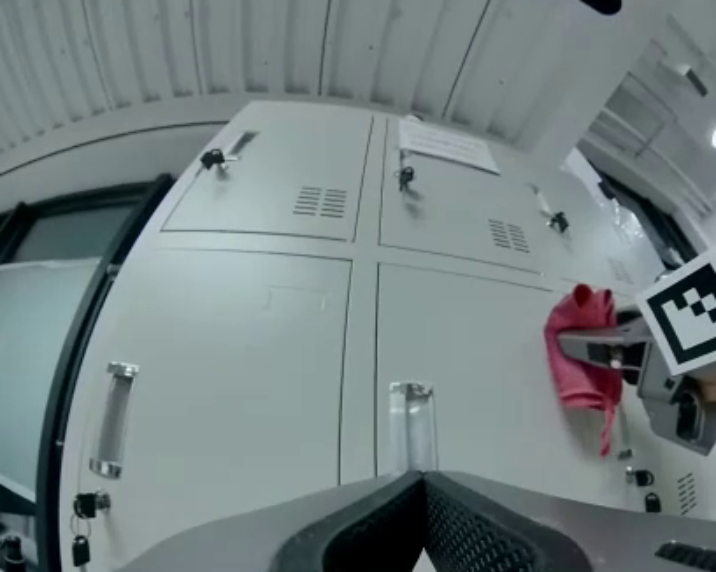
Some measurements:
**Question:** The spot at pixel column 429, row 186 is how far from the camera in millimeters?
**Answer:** Roughly 435mm from the viewpoint.

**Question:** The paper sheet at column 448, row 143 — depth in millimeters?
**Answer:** The paper sheet at column 448, row 143 sits about 553mm away.

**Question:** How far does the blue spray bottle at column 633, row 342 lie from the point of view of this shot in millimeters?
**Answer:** No blue spray bottle in view, so I can't say.

